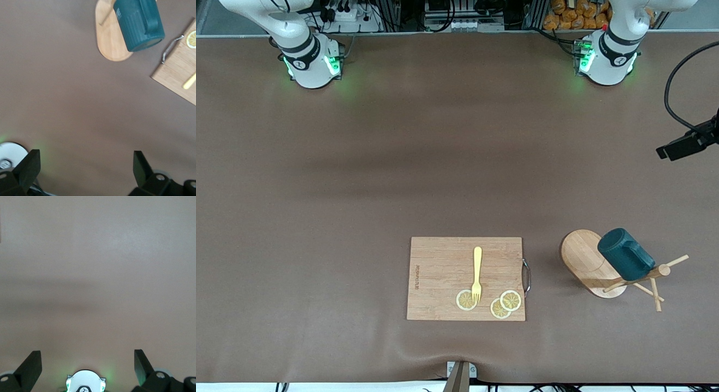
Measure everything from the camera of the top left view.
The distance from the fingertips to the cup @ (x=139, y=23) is 248mm.
